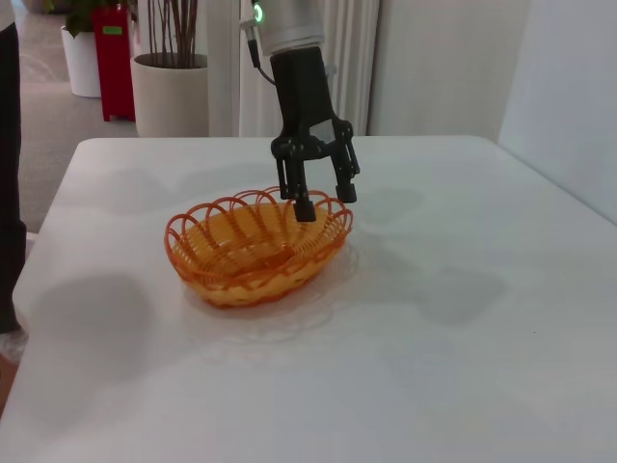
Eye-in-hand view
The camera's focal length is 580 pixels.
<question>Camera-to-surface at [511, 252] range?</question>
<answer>approx. 55.8 centimetres</answer>
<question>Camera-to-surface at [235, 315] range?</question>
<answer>approx. 44.3 centimetres</answer>
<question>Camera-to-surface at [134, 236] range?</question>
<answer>approx. 54.7 centimetres</answer>
